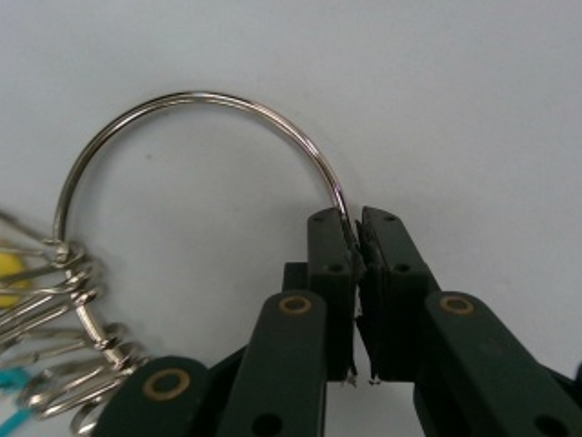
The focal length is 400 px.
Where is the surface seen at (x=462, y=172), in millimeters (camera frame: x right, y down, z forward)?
(49, -13, 110)

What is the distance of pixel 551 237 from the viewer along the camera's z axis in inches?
4.35

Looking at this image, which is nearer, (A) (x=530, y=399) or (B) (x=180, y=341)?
(A) (x=530, y=399)

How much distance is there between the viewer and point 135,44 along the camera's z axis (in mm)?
113

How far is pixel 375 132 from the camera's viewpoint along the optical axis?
11.0cm

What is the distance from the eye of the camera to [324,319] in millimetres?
67

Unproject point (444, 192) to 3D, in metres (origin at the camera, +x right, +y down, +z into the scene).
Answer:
(0.045, -0.008, 0.111)

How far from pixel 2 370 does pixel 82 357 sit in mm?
27

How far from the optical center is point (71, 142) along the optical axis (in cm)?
12.0

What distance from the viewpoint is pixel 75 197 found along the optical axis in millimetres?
122

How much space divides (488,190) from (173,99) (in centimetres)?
9.3

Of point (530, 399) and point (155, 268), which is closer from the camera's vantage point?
point (530, 399)

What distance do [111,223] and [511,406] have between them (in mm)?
113

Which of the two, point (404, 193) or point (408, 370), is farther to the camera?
point (404, 193)

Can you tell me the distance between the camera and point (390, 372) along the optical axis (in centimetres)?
8.0

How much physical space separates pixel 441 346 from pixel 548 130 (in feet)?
0.259

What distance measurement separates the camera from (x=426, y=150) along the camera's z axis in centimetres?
11.0

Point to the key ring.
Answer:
[197, 101]
